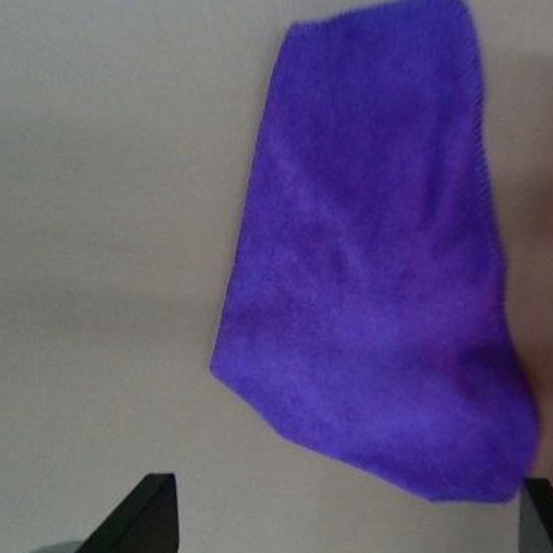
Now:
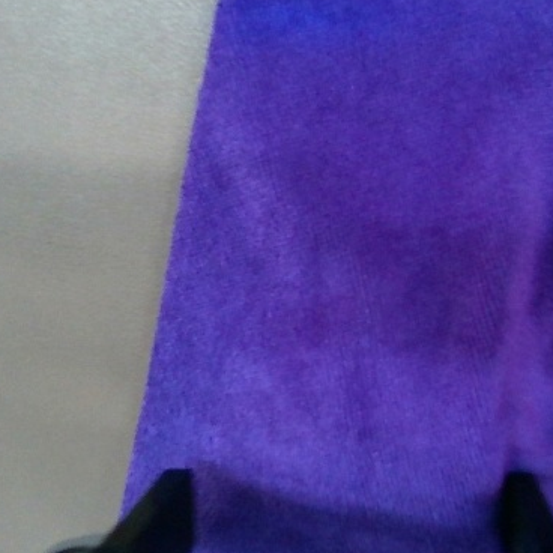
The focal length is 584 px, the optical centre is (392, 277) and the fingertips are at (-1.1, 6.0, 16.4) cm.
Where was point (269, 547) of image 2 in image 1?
[296, 336]
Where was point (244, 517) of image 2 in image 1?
[284, 322]
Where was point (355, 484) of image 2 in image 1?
[336, 304]
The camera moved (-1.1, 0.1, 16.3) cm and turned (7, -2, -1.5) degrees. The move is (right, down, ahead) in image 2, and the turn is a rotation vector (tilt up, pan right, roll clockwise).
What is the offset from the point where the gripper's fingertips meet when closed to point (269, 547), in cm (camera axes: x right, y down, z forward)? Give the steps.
Match in image 1: (296, 336)
Lens distortion: small
Without the rotation = (296, 336) rotated by (-7, 2, 1.5) degrees = (313, 407)
Disparity in y = 407 - 547 = -140 px
Pixels from centre = 407 - 277 = 130 px
Depth = (focal length * move down - pixels from centre * move ahead) / disparity = (584 * 0.1 - 130 * 16.3) / (-140) = (58.4 - 2119) / (-140) = -2060.6 / (-140) = 14.7 cm
Right of the camera = (x - centre x) * depth / focal length = (269 - 392) * 14.7 / 584 = -3.1 cm
Down from the camera = (y - centre y) * depth / focal length = (547 - 277) * 14.7 / 584 = 6.8 cm
Offset = (right, down, depth) - fingertips = (-3.1, 6.8, 14.7) - (-1.1, 6.0, 16.4) = (-2.0, 0.8, -1.7) cm
Is that point where the fingertips would close? maybe
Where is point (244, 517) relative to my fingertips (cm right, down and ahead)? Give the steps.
Match in image 1: (284, 322)
Lens distortion: small
Without the rotation = (284, 322) rotated by (-7, 2, 1.5) degrees = (301, 392)
Disparity in y = 392 - 517 = -125 px
Pixels from centre = 392 - 277 = 115 px
Depth = (focal length * move down - pixels from centre * move ahead) / disparity = (584 * 0.1 - 115 * 16.3) / (-125) = (58.4 - 1874.5) / (-125) = -1816.1 / (-125) = 14.5 cm
Right of the camera = (x - centre x) * depth / focal length = (244 - 392) * 14.5 / 584 = -3.7 cm
Down from the camera = (y - centre y) * depth / focal length = (517 - 277) * 14.5 / 584 = 6.0 cm
Offset = (right, down, depth) - fingertips = (-3.7, 6.0, 14.5) - (-1.1, 6.0, 16.4) = (-2.6, 0.0, -1.9) cm
Is that point where the fingertips would close? maybe
